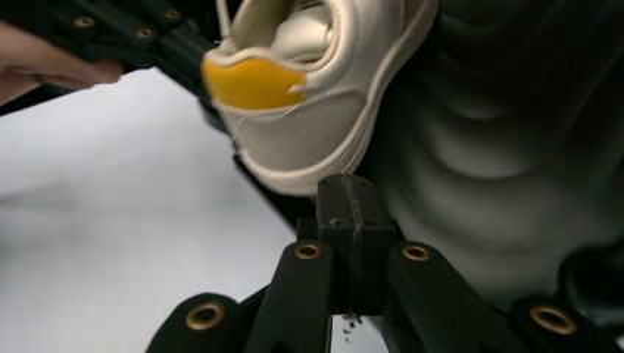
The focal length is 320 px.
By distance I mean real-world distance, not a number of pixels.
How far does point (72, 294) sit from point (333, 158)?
24.0 centimetres

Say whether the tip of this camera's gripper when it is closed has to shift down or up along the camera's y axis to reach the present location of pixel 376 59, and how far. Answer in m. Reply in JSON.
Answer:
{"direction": "up", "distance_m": 0.059}

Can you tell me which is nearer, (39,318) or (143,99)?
(39,318)

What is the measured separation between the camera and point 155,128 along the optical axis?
0.38 metres

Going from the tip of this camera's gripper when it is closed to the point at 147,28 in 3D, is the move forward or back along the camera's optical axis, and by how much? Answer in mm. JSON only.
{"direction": "forward", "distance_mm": 51}

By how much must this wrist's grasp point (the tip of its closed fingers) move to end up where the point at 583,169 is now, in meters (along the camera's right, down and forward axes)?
(0.100, -0.009, 0.014)

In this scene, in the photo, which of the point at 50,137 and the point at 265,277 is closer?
the point at 265,277

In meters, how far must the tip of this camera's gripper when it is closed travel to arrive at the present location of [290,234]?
0.16

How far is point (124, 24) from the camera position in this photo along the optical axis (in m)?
0.16

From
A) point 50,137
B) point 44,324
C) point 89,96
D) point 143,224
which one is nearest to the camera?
point 44,324

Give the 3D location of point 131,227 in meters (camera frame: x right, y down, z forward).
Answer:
(-0.163, 0.046, 0.289)

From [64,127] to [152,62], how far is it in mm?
328

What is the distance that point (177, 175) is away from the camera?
32.5 centimetres

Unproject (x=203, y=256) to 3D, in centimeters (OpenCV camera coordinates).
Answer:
(-8.8, 6.6, 26.0)

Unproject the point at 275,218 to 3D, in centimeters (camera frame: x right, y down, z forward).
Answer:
(-3.1, 3.6, 27.7)

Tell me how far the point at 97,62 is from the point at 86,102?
0.33 meters

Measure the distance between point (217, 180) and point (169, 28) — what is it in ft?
0.55

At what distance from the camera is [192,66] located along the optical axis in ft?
0.55

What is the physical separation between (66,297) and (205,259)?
0.11m

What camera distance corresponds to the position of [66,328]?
0.23 meters

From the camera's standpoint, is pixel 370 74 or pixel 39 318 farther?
pixel 39 318

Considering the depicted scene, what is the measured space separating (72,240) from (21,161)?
0.538 ft

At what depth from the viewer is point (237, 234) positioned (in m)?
0.27

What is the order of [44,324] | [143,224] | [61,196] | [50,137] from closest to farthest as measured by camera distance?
[44,324] → [143,224] → [61,196] → [50,137]

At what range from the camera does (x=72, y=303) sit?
245 millimetres

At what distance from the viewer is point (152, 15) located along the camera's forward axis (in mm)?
170

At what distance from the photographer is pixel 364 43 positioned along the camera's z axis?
5.34 inches
